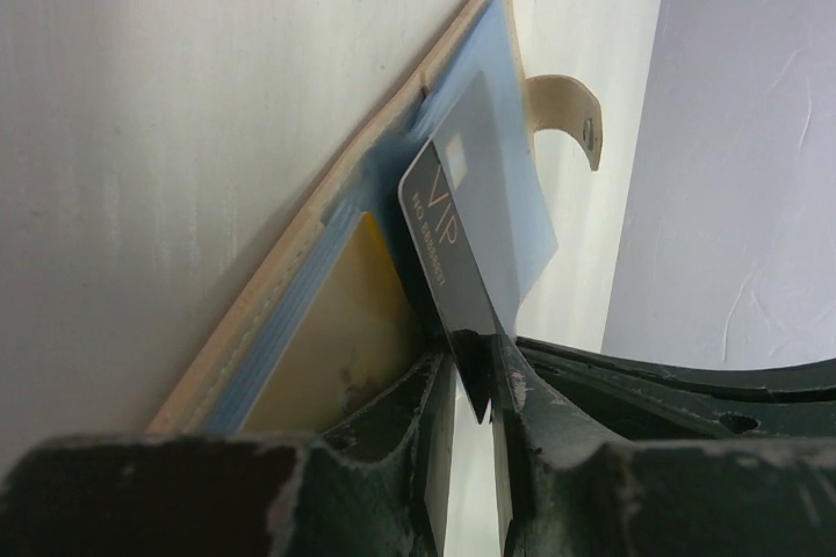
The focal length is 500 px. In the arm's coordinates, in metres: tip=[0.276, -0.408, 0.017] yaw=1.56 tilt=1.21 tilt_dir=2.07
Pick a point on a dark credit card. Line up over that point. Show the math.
Dark credit card: at (470, 322)
Where the gripper would land: (470, 342)
Error right in the picture ≈ -0.004 m
Error up in the picture ≈ 0.009 m
Picture right, in the arm's axes = (cos(yaw), sin(yaw)) = (cos(1.56), sin(1.56)) = (0.011, 1.000)
Picture up, in the arm's axes = (-sin(yaw), cos(yaw)) = (-1.000, 0.011)
Move = error right × picture right + error up × picture up = -0.004 × (0.011, 1.000) + 0.009 × (-1.000, 0.011) = (-0.009, -0.004) m
Goal = tip + move = (0.276, -0.408) + (-0.009, -0.004) = (0.267, -0.412) m
Distance to move = √((-0.009)² + (-0.004)²) = 0.010 m
Lined up to begin with (within 0.02 m)? 0.010 < 0.02, so yes
